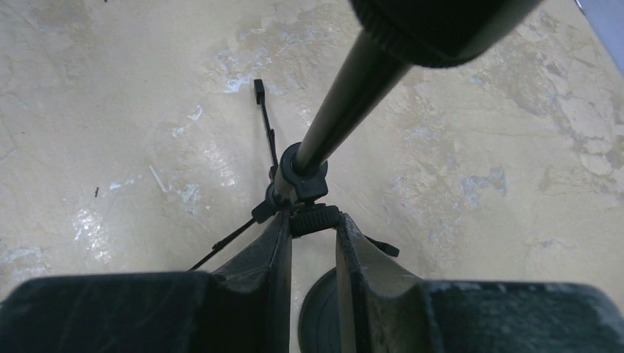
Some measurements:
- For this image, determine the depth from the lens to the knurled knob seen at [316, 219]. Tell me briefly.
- Roughly 13.7 centimetres.
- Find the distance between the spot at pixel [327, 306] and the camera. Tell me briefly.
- Maybe 25.8 centimetres.
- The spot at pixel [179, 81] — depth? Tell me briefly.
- Depth: 28.1 centimetres.
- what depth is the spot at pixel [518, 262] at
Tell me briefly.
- Somewhere near 31.8 centimetres.
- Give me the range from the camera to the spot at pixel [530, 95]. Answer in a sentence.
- I'd say 36.3 centimetres.
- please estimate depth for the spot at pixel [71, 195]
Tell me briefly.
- Around 24.6 centimetres.
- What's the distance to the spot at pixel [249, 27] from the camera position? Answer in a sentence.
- The camera is 30.5 centimetres from the spot at pixel [249, 27].
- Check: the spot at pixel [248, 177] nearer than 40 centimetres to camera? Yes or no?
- Yes
